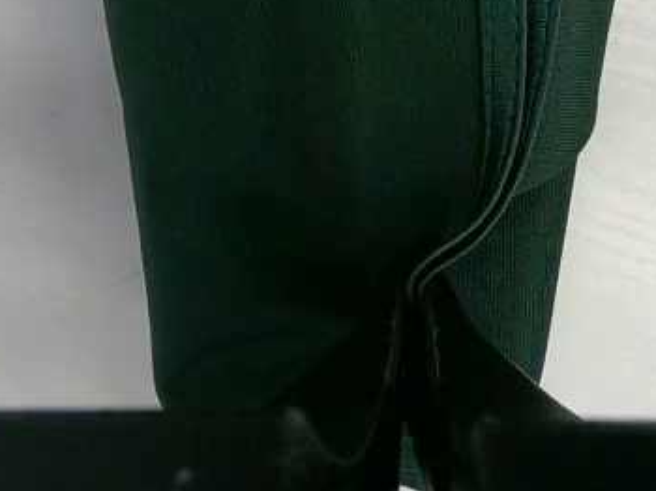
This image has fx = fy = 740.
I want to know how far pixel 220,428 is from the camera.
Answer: 4 cm
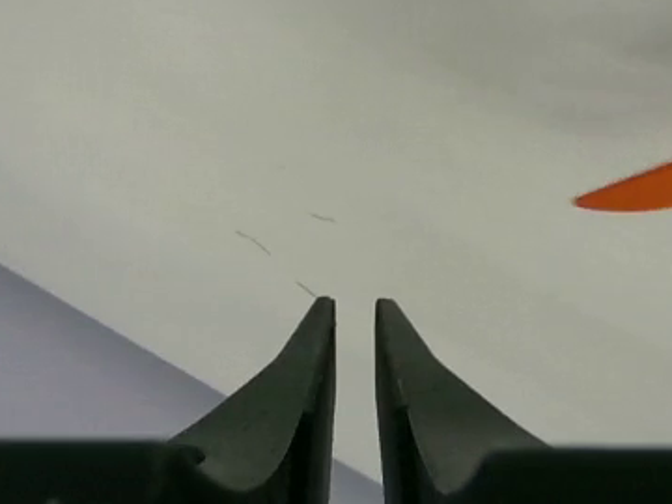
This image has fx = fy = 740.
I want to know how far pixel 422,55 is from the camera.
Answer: 22 cm
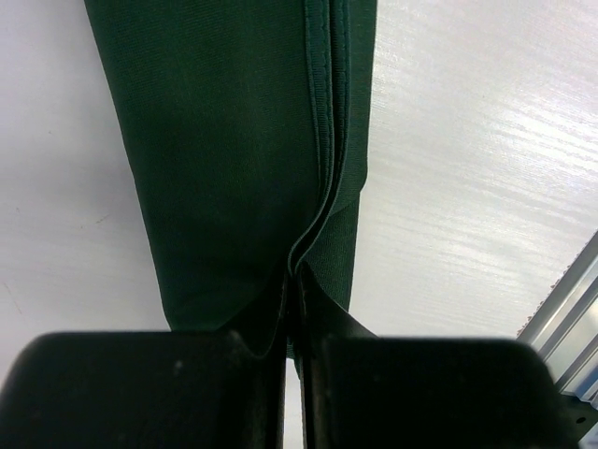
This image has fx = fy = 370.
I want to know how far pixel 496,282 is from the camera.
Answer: 19 cm
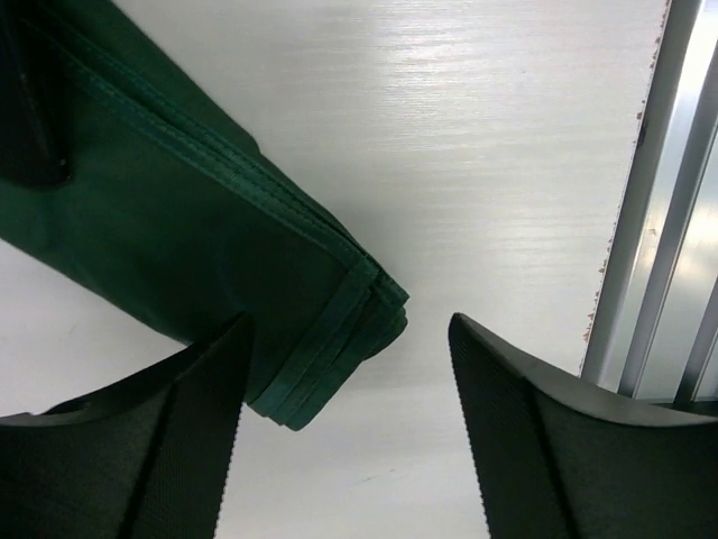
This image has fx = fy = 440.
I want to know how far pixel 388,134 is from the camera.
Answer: 15 cm
